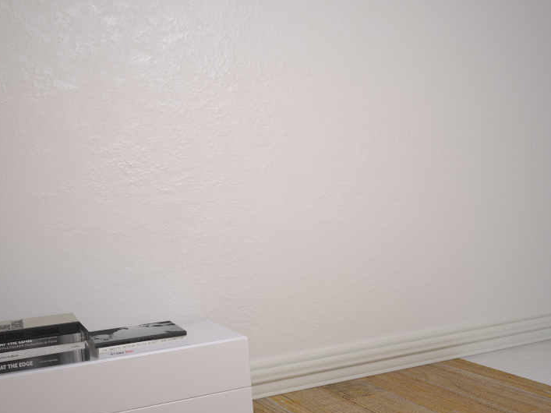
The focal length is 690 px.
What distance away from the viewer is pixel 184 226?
124 inches

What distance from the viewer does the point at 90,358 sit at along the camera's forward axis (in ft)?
8.29

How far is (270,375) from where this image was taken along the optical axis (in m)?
3.28

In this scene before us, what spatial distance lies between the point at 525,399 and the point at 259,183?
61.0 inches

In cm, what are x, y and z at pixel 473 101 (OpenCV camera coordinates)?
(109, -58, 381)

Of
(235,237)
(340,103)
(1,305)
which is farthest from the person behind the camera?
(340,103)

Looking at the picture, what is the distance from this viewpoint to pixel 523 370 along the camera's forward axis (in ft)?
11.4

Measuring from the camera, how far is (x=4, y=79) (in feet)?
9.35

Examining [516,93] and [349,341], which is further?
[516,93]

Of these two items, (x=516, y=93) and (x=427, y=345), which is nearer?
(x=427, y=345)

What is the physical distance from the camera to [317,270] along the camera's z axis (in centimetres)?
342

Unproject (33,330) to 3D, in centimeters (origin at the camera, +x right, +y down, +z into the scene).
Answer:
(-85, 43, 242)

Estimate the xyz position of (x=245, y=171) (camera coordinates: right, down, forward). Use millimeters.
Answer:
(-143, -162, 3266)

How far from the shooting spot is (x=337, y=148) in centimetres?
347

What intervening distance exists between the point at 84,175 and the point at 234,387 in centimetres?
110

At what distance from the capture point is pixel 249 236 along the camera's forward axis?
3271mm

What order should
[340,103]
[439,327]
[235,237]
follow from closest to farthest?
[235,237] → [340,103] → [439,327]

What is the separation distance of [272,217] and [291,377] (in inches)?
30.9

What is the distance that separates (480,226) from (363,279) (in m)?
0.80

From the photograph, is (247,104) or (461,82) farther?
(461,82)

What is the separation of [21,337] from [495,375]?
223 cm

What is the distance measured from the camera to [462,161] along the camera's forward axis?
3.78 metres

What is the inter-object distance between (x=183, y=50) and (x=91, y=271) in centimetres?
107
